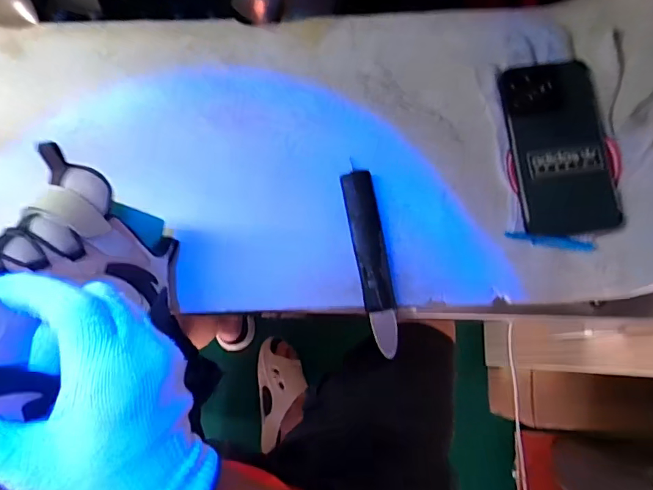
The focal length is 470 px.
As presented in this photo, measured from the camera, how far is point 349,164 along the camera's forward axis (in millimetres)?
440

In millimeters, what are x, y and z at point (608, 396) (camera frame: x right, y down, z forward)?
(517, 278, 844)

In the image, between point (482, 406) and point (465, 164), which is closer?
point (465, 164)

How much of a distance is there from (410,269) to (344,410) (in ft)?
0.915

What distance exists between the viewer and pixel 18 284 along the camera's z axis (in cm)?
24.9

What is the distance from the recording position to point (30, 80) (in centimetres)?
48.4

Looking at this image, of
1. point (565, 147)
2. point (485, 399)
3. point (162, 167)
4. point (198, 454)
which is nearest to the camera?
point (198, 454)

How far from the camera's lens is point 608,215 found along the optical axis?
1.316ft

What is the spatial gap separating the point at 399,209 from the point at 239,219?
0.153 meters

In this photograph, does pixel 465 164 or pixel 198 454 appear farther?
pixel 465 164

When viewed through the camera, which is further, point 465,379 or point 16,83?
point 465,379

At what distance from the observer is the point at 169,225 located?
1.457 ft

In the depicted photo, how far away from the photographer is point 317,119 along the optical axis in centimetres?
45.6

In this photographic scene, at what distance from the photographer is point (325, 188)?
44.0 cm

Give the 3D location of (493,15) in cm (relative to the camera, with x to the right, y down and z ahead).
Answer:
(16.7, -22.9, 46.2)

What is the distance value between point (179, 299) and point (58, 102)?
0.234m

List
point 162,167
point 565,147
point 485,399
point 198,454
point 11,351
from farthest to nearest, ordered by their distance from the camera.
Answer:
point 485,399 > point 162,167 > point 565,147 > point 198,454 > point 11,351

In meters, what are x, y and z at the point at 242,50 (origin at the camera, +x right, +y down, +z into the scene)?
(-0.086, -0.199, 0.479)

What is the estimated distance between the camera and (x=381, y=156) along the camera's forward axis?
451mm

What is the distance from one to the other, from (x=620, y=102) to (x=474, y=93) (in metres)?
0.128

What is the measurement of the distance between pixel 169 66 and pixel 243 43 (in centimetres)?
8.0

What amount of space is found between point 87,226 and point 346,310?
216 millimetres

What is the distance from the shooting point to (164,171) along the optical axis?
456 millimetres
